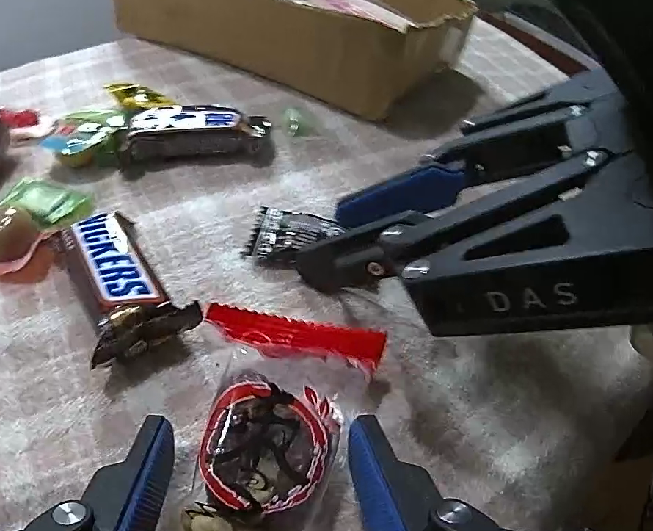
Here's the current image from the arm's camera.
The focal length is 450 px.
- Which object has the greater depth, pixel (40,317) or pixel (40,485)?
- Pixel (40,317).
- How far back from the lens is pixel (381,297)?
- 0.174 metres.
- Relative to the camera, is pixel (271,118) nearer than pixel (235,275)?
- Nope.
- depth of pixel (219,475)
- 0.094 metres.
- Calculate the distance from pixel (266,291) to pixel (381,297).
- 0.044 metres.
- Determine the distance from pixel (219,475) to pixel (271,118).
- 0.209 metres.
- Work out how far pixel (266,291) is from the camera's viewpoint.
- 0.167 metres.
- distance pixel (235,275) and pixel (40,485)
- 0.103 metres.
